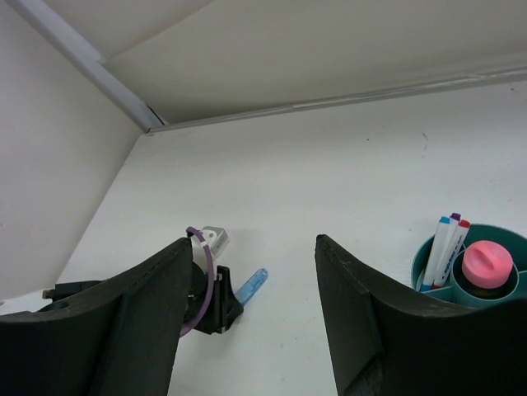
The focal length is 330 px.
> I need to know whether the teal cup located at x=422, y=262 is less than 30 inches from the hand's fingertips. (yes/no)
Yes
